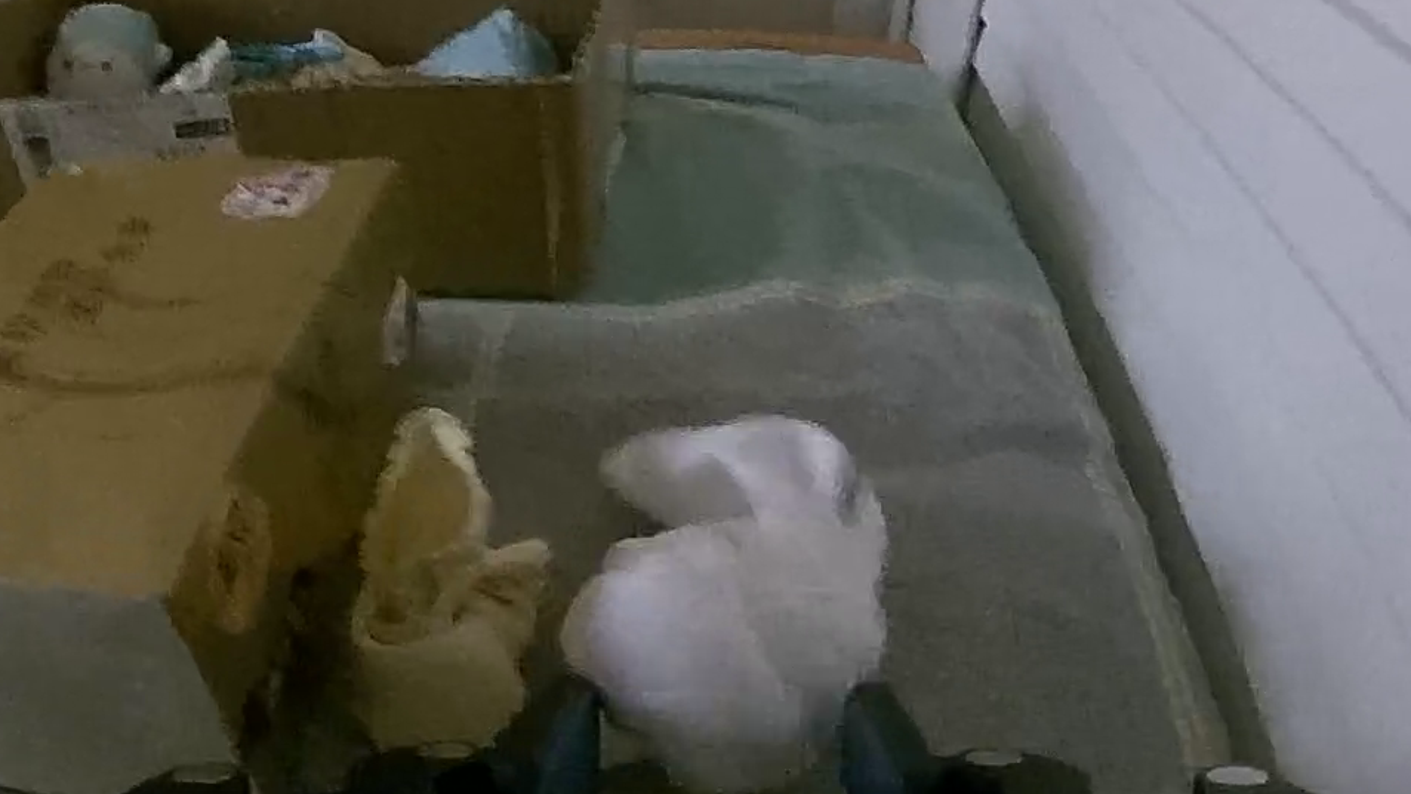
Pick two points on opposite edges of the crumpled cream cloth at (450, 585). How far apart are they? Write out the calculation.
Actual span ≈ 3.0 cm
Endpoints: (360, 572), (545, 600)
Span in the image = sqrt((545 - 360)^2 + (600 - 572)^2) = 187 px
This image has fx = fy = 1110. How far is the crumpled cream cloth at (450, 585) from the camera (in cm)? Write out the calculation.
Distance from the camera = focal length * actual span / span in the image = 1110 * 3.0 / 187 = 17.8 cm
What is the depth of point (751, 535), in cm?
15.0
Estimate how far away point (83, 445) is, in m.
0.15
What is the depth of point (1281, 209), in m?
0.21
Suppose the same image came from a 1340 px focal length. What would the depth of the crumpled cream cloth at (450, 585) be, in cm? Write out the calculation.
Distance from the camera = focal length * actual span / span in the image = 1340 * 3.0 / 187 = 21.5 cm
